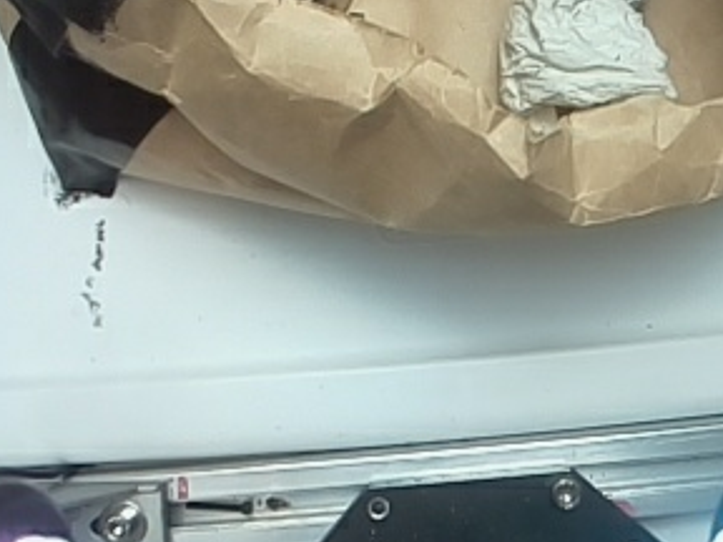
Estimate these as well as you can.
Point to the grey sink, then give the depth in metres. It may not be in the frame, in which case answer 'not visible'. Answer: not visible
the depth at the white paper at (586, 8)? Report lengths in metres. It may not be in the frame, in which case answer 'not visible'. Answer: That's 0.246 m.
Do you think the point at (716, 274) or the point at (448, 189) is closer to the camera? Answer: That would be the point at (448, 189).
